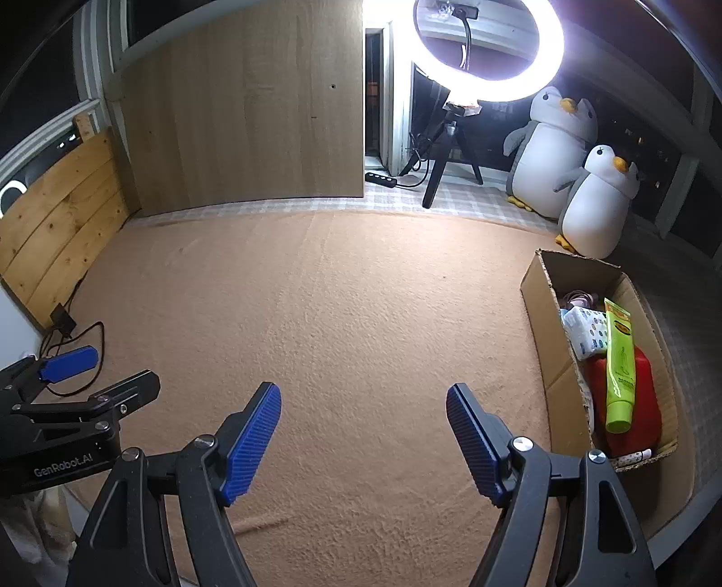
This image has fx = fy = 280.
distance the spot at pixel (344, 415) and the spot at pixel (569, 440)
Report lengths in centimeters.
20.8 cm
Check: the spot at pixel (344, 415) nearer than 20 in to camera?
yep
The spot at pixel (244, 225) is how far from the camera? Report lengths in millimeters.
434 mm
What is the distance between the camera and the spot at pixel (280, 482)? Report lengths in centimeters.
20.0 cm
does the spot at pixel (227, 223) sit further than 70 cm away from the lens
nope
